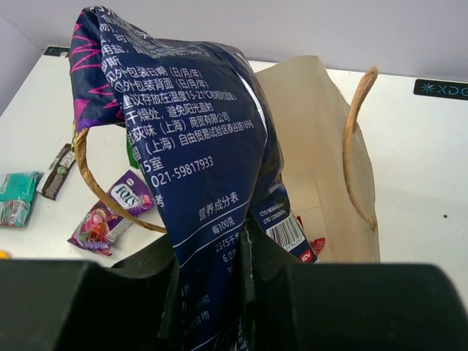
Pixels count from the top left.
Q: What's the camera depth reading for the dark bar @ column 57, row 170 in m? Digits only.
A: 0.632
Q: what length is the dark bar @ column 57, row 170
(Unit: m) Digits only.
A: 0.129
